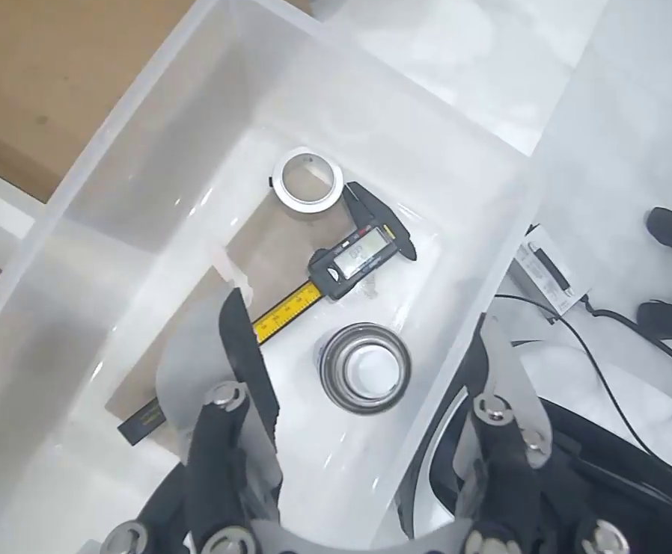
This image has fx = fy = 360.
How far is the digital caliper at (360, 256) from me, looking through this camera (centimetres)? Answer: 25 centimetres
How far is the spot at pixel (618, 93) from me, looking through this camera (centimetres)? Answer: 117 centimetres
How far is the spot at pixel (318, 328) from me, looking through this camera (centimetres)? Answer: 26 centimetres
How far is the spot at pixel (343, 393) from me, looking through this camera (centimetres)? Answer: 16 centimetres
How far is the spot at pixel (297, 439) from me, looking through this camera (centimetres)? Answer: 24 centimetres
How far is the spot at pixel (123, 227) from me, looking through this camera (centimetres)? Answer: 21 centimetres
